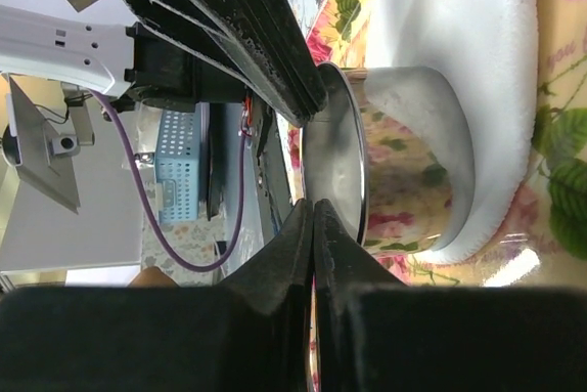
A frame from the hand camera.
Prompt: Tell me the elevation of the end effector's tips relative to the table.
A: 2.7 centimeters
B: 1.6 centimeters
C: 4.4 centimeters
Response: C

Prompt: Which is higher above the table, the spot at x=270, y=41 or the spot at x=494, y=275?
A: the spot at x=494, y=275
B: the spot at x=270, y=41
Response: B

